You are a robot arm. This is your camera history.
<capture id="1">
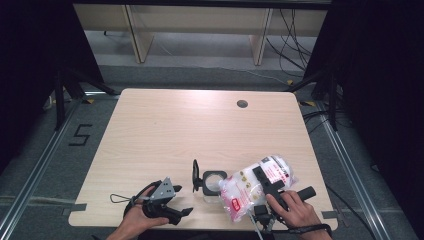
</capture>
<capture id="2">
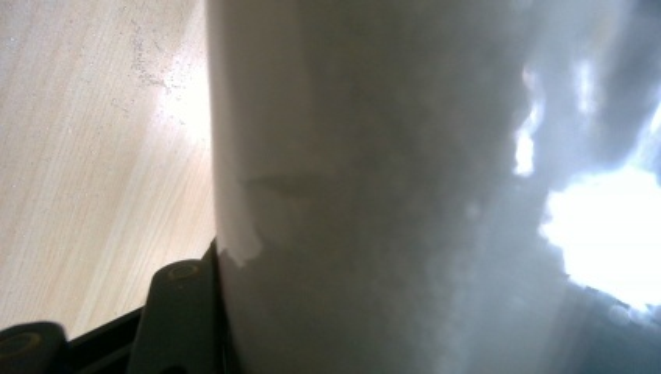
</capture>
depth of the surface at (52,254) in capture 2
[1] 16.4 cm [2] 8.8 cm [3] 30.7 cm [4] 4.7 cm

[1]

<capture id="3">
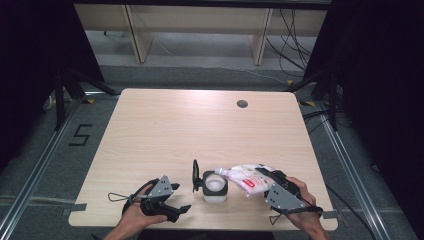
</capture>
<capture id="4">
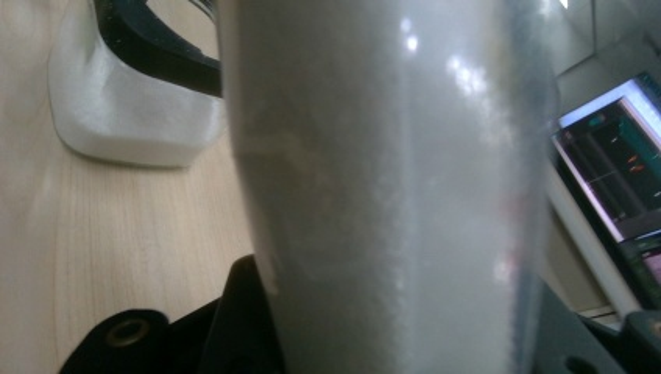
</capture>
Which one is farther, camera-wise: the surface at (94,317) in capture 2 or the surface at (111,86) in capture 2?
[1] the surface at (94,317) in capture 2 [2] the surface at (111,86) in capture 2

[1]

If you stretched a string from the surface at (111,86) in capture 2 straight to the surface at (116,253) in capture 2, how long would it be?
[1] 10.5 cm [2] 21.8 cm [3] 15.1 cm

[1]

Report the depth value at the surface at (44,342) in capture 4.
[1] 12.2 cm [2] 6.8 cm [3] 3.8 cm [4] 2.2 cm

[1]

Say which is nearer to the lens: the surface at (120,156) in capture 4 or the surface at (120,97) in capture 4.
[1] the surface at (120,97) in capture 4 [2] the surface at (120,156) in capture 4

[1]

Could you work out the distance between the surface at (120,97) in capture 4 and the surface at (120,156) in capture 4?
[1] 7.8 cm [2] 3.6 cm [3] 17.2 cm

[2]

